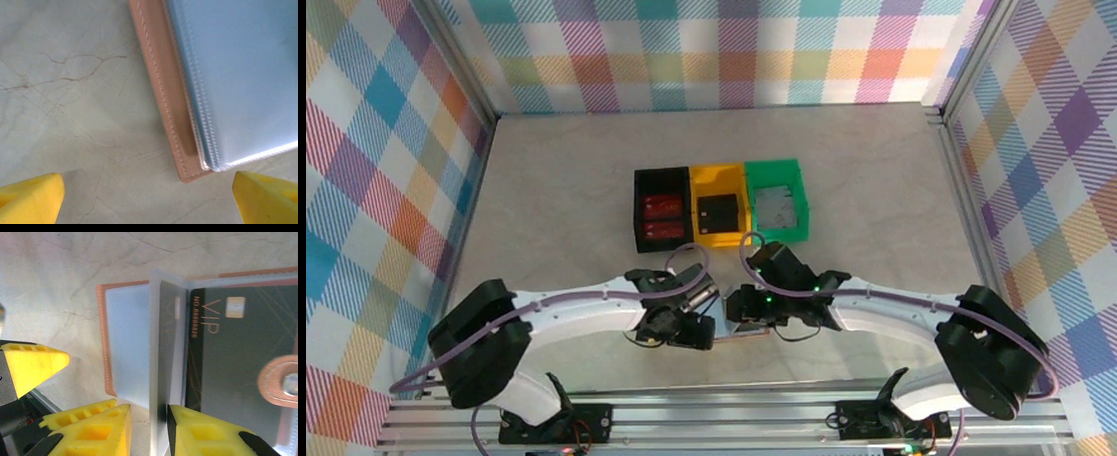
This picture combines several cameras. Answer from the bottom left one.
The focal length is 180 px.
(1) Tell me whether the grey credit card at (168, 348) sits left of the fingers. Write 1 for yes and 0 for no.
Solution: 0
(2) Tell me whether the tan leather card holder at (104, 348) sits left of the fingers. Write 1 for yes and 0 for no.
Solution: 1
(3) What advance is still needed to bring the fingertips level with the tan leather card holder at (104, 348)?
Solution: Approximately 3.9 in.
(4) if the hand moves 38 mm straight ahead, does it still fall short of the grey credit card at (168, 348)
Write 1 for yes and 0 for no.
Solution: 0
